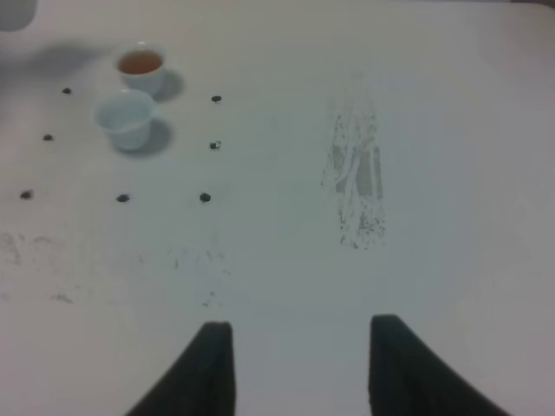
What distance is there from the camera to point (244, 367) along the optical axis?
37.9 centimetres

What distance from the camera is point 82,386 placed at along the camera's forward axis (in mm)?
371

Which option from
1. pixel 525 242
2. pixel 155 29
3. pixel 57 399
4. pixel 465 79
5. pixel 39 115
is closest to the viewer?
pixel 57 399

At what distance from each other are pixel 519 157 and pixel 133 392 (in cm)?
40.0

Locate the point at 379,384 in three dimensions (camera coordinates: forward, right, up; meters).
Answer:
(0.108, 0.020, -0.036)

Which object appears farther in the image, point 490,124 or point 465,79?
point 465,79

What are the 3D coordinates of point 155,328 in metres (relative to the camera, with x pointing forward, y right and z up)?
(0.398, -0.093, -0.089)

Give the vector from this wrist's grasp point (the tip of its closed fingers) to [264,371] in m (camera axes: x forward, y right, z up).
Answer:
(0.257, -0.013, -0.086)

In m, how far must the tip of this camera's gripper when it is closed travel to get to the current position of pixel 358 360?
0.279

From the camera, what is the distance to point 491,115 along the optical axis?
0.547m

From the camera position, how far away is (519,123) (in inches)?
21.25

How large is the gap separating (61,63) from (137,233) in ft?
0.864

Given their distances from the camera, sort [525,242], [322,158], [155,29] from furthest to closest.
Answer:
[155,29]
[322,158]
[525,242]

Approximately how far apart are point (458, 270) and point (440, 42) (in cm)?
31.7

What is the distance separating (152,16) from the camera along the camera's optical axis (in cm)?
65.4

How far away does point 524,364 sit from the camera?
382 millimetres

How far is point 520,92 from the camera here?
569mm

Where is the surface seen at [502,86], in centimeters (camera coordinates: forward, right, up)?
(57.5, 24.0, 13.3)

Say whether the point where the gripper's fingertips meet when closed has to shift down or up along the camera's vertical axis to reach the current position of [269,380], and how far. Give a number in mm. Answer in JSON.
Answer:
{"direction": "down", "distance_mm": 91}

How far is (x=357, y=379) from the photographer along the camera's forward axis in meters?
0.374

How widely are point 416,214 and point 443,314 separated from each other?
97 millimetres

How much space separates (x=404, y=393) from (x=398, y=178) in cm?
41.6

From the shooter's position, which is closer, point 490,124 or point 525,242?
point 525,242

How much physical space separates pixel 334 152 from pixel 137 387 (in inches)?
10.86

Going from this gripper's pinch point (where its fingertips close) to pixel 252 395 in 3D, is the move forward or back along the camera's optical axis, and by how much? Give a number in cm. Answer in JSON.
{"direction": "forward", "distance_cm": 24.6}

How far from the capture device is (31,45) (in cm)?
61.6

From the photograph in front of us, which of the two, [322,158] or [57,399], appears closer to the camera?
[57,399]
